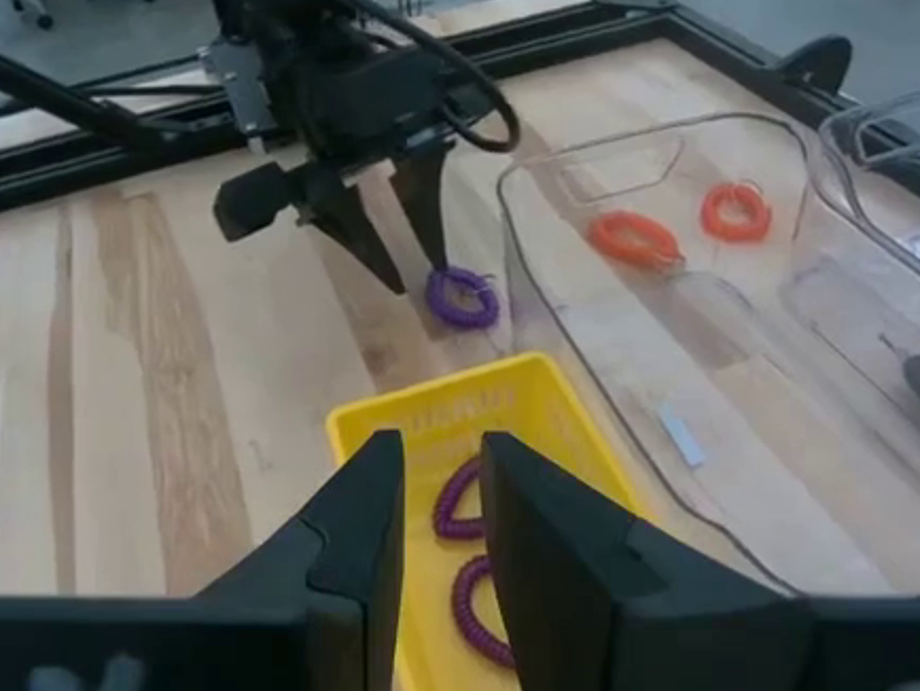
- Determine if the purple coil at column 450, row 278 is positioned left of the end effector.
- No.
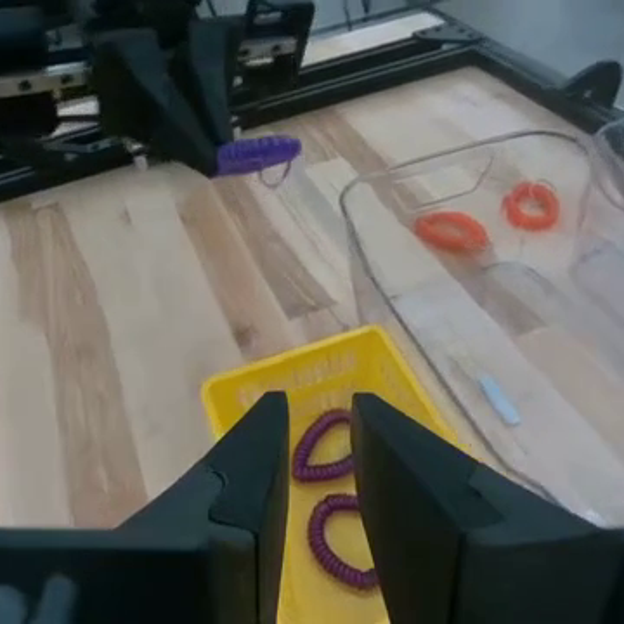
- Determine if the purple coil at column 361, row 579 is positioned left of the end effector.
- No.
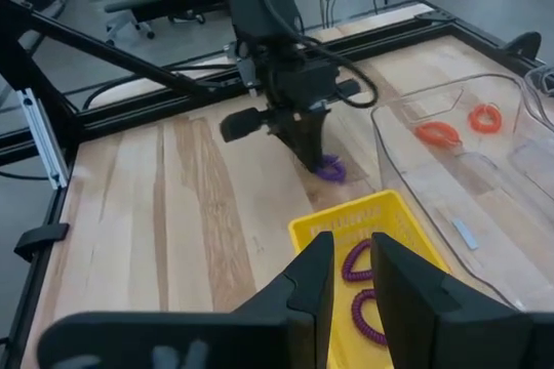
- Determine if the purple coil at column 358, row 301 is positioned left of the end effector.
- No.
